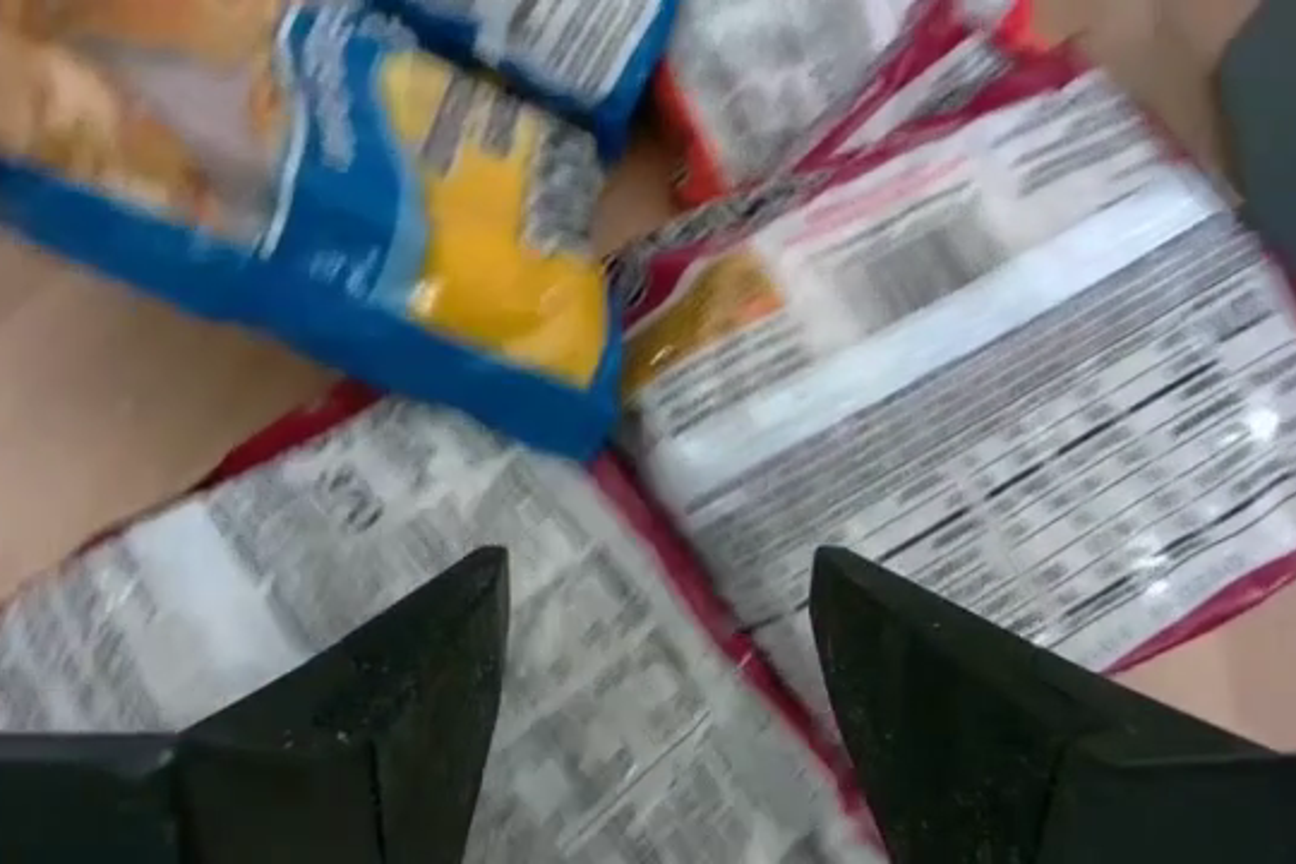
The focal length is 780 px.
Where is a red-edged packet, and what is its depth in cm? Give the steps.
Position in the image: (987, 370)
Endpoints: (872, 147), (1121, 666)
Size in pixels = √((1121 − 872)² + (666 − 147)²) = 576 px
Physical size ≈ 10.1 cm
Depth = focal length × physical size / size in pixels = 780 × 10.1 / 576 = 13.7 cm
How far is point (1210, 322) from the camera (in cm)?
13.8
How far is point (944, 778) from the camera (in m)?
0.07
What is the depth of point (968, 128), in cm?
15.1
